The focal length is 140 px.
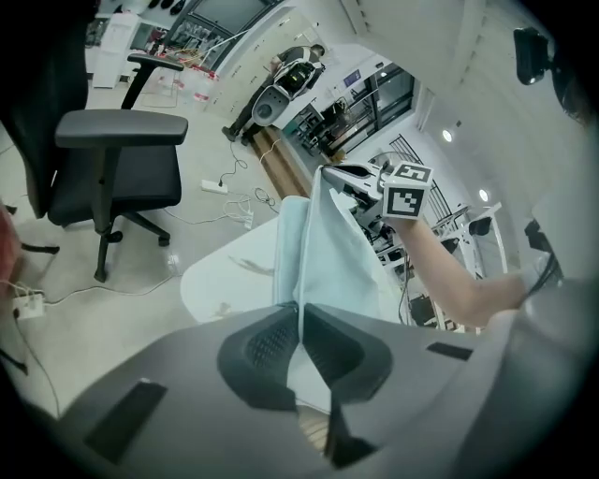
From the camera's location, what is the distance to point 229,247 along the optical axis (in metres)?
0.135

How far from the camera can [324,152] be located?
4645 millimetres

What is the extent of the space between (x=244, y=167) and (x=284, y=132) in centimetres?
165.0

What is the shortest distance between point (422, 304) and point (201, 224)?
3.385 meters

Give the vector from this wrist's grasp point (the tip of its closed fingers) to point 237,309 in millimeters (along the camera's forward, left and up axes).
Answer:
(2, 63, -12)

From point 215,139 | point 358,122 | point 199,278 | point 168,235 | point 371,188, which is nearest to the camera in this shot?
point 199,278

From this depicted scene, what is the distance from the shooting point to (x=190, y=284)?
0.093 meters

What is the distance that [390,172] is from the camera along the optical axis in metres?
0.202

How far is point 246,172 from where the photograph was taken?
1.449 meters

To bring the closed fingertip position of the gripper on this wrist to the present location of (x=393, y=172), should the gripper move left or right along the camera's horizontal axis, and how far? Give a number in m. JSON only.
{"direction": "right", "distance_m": 0.139}

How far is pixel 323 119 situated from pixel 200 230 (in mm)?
3381

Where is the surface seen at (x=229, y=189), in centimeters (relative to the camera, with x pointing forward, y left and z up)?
(116.8, 62.4, 41.8)

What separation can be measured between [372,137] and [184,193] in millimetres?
7054

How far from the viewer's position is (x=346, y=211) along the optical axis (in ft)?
2.053

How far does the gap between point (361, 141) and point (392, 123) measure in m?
1.635

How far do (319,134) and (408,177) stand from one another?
13.601 feet

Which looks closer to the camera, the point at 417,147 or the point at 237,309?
the point at 237,309

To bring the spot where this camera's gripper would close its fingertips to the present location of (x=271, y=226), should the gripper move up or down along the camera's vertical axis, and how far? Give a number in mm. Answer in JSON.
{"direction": "up", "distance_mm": 65}

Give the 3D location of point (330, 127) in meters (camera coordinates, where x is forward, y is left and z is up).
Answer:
(3.116, -0.828, 2.821)

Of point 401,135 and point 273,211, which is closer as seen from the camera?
point 273,211

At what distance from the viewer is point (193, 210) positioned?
0.830 metres

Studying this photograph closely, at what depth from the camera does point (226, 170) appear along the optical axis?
4.047 ft

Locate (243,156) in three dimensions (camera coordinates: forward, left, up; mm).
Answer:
(1543, 678, 973)

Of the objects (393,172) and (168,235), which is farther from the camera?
(168,235)

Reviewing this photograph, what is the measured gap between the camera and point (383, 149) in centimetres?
534.8

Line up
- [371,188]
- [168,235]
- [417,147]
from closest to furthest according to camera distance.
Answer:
[371,188] < [168,235] < [417,147]

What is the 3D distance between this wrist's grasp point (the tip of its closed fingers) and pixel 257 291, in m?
0.056
